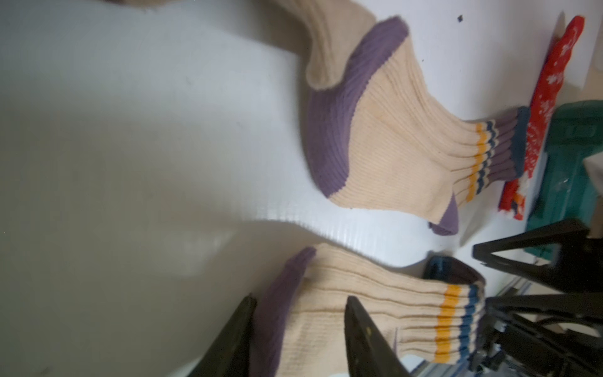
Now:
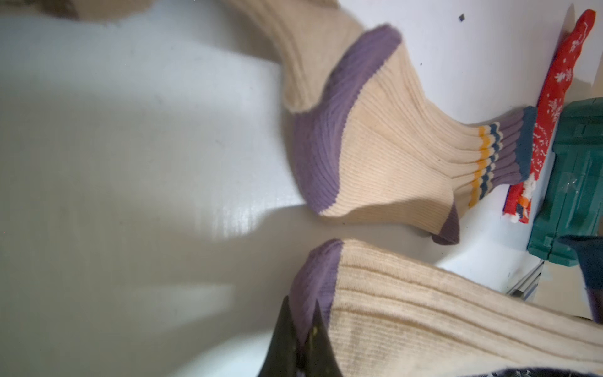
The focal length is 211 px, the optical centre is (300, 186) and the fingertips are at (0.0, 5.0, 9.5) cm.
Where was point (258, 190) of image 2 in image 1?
[274, 173]
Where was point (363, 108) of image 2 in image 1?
[370, 98]
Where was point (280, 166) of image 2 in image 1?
[294, 151]
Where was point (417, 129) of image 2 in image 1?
[419, 122]
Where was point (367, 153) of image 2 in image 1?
[373, 141]
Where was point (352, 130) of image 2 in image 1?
[360, 118]
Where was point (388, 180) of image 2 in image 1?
[392, 169]
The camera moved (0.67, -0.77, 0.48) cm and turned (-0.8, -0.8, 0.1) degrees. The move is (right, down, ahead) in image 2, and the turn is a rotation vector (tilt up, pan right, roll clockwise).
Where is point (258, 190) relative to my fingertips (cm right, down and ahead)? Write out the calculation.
Same point in image 1: (274, 173)
Lens distortion: small
Corrected for the turn = (274, 173) rotated by (0.8, 0.8, -0.1) degrees = (277, 170)
Shift in y = 170 - 190 = -20 px
Pixels from centre = 170 - 186 = -16 px
Depth = (focal length * move down - pixels from centre * move ahead) / shift = (211 * (-0.77) - (-16) * 0.48) / (-20) = (-162.47 - (-7.68)) / (-20) = -154.79 / (-20) = 7.7 cm
Right of the camera = (x - centre x) * depth / focal length = (258 - 300) * 7.7 / 211 = -1.5 cm
Down from the camera = (y - centre y) * depth / focal length = (190 - 186) * 7.7 / 211 = 0.1 cm
Offset = (right, down, depth) - fingertips = (-1.5, 0.1, 7.7) - (0.0, 5.0, 9.5) = (-1.5, -4.9, -1.8) cm
Would the fingertips close on that exact spot? no
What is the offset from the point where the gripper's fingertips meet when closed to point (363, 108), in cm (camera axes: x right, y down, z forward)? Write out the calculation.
Same point in image 1: (370, 98)
Lens distortion: small
Corrected for the turn = (370, 98) rotated by (0.8, 0.8, -0.1) degrees = (374, 94)
Shift in y = 94 - 108 = -14 px
Pixels from centre = 94 - 186 = -92 px
Depth = (focal length * move down - pixels from centre * move ahead) / shift = (211 * (-0.77) - (-92) * 0.48) / (-14) = (-162.47 - (-44.16)) / (-14) = -118.31 / (-14) = 8.5 cm
Right of the camera ~ 2.5 cm
Down from the camera ~ -2.9 cm
Offset = (right, down, depth) - fingertips = (2.5, -2.9, 8.5) - (0.0, 5.0, 9.5) = (2.5, -7.9, -1.0) cm
Would the fingertips close on that exact spot? no
